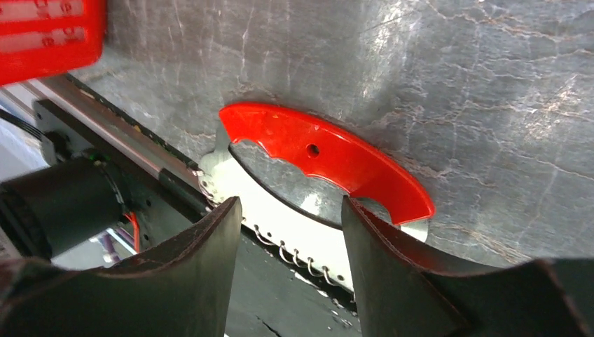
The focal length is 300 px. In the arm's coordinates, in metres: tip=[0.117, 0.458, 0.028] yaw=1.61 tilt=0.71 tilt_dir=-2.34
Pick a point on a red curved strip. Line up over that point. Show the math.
Red curved strip: pixel (333, 156)
Where the gripper would land: (307, 191)
Offset right in the picture ≈ 0.015 m
Offset up in the picture ≈ 0.023 m
Picture right, in the arm's axes = (cos(yaw), sin(yaw)) = (cos(1.61), sin(1.61)) = (-0.039, 0.999)
Picture up, in the arm's axes = (-sin(yaw), cos(yaw)) = (-0.999, -0.039)
Move = offset right × picture right + offset up × picture up = 0.015 × (-0.039, 0.999) + 0.023 × (-0.999, -0.039) = (-0.024, 0.014) m
Goal = tip + move = (0.117, 0.458) + (-0.024, 0.014) = (0.093, 0.472) m
Distance to move = √((-0.024)² + 0.014²) = 0.028 m
Already lined up (within 0.02 m)? 0.028 ≥ 0.02, so no
